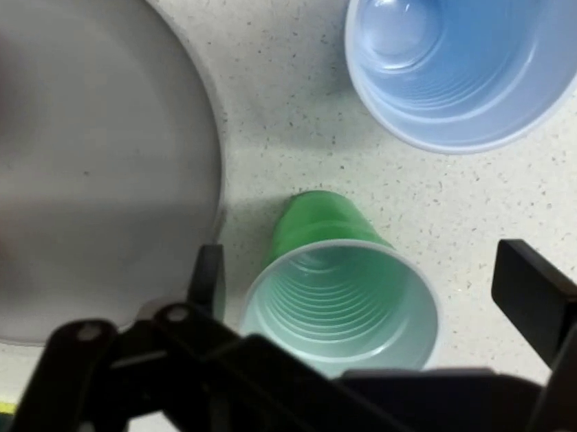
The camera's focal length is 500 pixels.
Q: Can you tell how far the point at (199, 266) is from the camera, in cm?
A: Around 13.9 cm
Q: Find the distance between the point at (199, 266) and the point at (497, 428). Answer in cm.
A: Around 8.3 cm
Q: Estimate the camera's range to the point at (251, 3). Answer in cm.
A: Around 28.5 cm
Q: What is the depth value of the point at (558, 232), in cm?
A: Around 34.0 cm
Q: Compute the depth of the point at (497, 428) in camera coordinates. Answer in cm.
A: Around 8.5 cm
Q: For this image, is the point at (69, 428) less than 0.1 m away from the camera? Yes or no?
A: Yes
